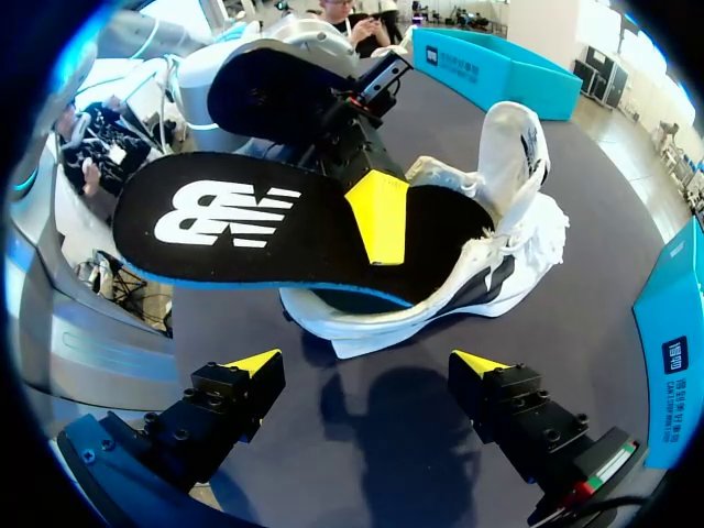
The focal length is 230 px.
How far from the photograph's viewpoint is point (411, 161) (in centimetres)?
30.0

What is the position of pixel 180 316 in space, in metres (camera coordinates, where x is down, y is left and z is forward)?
(0.067, 0.270, 0.251)

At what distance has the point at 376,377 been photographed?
0.197m

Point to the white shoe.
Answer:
[502,259]

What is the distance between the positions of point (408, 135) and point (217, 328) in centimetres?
39.5

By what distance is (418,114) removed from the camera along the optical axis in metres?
0.352

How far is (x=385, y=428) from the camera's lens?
176 mm

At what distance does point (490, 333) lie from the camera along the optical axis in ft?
0.646

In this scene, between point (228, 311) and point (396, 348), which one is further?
point (228, 311)

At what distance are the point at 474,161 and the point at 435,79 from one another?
1.177ft

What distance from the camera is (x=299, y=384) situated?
7.96 inches

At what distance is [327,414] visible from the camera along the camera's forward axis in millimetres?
187

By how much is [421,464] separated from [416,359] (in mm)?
109

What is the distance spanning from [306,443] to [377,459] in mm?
71

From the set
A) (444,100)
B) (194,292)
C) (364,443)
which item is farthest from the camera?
(444,100)

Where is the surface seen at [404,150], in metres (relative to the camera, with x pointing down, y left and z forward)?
(-0.181, -0.056, 0.311)

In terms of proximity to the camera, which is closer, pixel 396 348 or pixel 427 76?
pixel 396 348

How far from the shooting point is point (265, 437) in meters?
0.180

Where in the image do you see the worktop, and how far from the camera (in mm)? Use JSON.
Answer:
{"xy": [385, 462], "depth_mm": 161}
